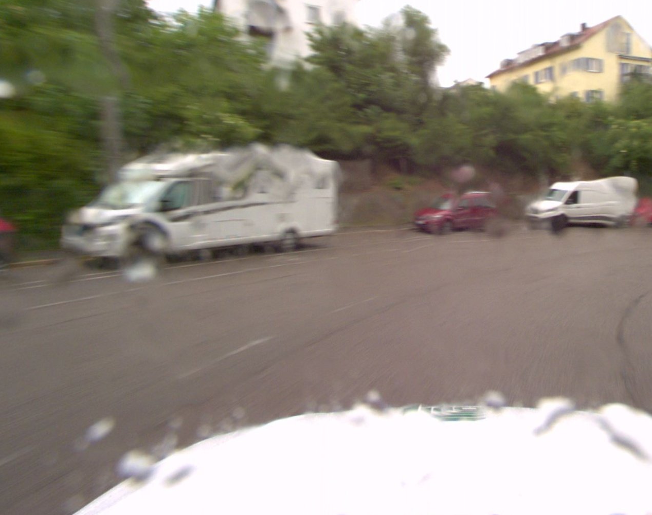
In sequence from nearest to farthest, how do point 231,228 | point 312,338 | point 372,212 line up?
point 312,338 < point 231,228 < point 372,212

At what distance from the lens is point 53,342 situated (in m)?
6.43

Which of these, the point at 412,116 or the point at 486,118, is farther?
the point at 486,118

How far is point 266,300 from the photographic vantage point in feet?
28.2

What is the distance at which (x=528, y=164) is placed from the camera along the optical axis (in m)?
30.1

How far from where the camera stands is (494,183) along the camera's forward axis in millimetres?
28867

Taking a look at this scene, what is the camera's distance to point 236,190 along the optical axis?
14.0 metres

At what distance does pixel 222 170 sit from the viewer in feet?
44.3

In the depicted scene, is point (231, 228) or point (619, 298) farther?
point (231, 228)

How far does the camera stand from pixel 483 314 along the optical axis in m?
7.35

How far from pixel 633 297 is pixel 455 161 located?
72.2 feet

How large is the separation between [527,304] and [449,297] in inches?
53.5

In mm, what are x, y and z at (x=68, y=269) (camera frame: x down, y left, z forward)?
(200, 5314, 12306)

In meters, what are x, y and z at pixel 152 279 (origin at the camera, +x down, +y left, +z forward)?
(0.38, 3.27, 10.97)

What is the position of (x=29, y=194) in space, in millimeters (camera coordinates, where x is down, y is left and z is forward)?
(-1662, 7303, 14685)

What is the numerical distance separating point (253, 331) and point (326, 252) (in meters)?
8.90

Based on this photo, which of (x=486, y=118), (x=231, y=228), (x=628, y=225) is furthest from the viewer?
(x=486, y=118)

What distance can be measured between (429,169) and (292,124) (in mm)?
9135

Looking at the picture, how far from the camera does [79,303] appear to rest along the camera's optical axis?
8.79 m

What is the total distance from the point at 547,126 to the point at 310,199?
2231 centimetres

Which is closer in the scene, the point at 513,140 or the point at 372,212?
the point at 372,212

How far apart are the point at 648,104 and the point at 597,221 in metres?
13.5

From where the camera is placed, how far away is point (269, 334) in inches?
250
